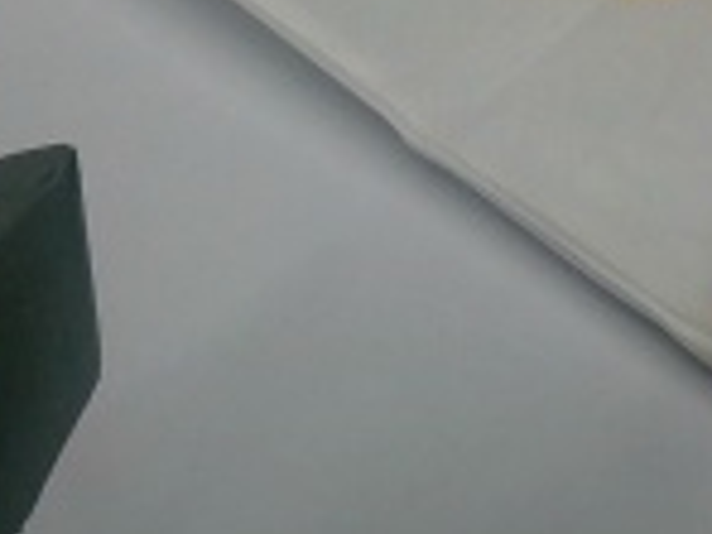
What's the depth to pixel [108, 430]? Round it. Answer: 16 cm
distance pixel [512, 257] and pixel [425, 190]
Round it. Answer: 2 cm
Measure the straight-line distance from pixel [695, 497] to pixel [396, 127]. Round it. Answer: 9 cm
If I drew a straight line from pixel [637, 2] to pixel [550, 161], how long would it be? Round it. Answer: 5 cm
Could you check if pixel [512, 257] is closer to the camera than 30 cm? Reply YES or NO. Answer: YES
